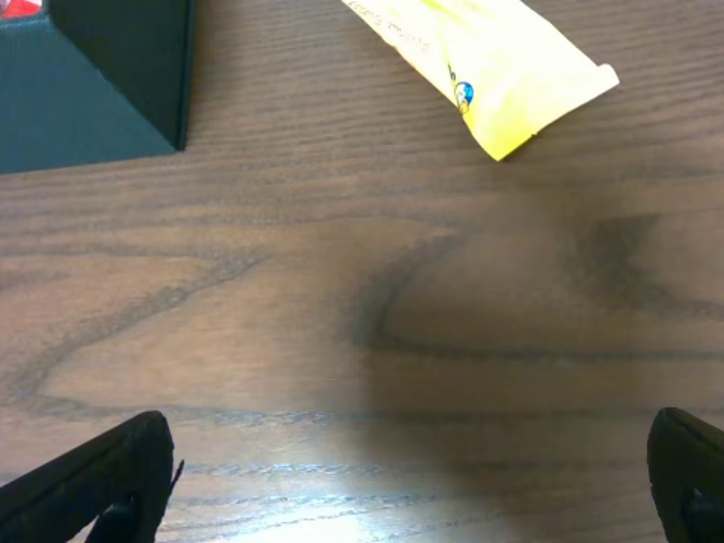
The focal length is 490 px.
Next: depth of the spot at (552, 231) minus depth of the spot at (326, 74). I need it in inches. About -1.6 inches
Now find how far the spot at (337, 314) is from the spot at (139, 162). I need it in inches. About 4.6 inches
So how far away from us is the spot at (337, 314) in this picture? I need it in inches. About 7.6 inches
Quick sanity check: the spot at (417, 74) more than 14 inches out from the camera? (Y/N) N
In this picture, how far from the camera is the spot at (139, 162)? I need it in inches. About 9.0 inches
